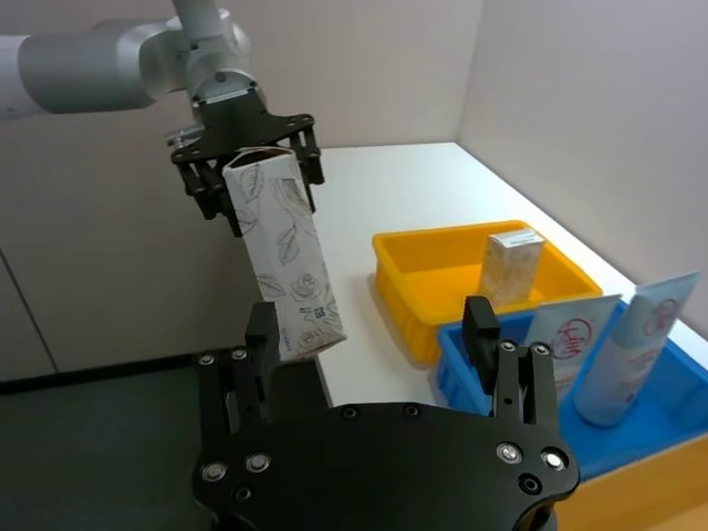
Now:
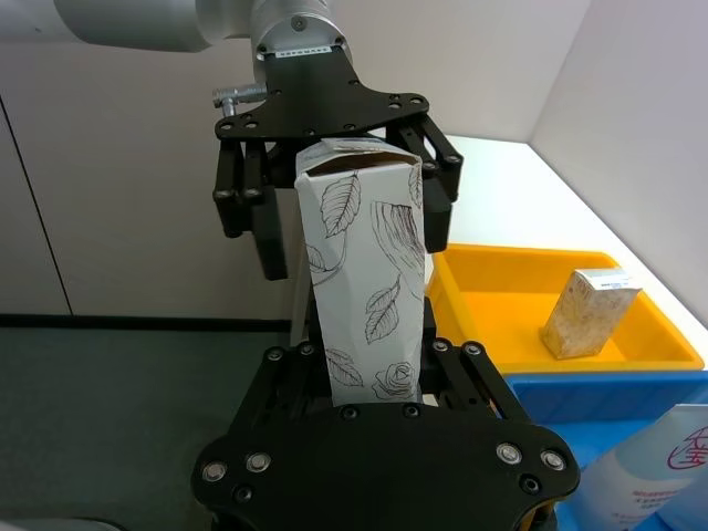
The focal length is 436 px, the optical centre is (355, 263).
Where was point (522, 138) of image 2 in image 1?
[450, 138]
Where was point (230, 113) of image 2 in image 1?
[180, 146]
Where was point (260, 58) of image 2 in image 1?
[196, 105]
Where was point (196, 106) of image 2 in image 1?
[149, 154]
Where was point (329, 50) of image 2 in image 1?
[246, 92]
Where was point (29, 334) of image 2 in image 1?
[15, 400]
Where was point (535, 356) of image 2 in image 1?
hidden
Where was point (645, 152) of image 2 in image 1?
[545, 132]
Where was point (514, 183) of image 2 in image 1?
[446, 177]
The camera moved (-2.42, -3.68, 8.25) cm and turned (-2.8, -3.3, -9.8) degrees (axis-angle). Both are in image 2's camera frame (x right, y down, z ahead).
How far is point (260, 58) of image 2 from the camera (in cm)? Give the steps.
Same point in image 1: (196, 105)
Lens distortion: small
Without the rotation = (196, 105) rotated by (2.8, 3.3, 9.8) degrees = (252, 61)
Shift in x = 252 − 260 = -8 px, too small to triangulate
Depth by eye ≈ 23.1 cm
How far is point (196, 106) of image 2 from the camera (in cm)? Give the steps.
Same point in image 1: (149, 154)
Lens distortion: small
Without the rotation = (149, 154) rotated by (2.8, 3.3, 9.8) degrees = (199, 103)
Shift in x = 199 − 196 = 3 px, too small to triangulate
Depth by eye ≈ 84.3 cm
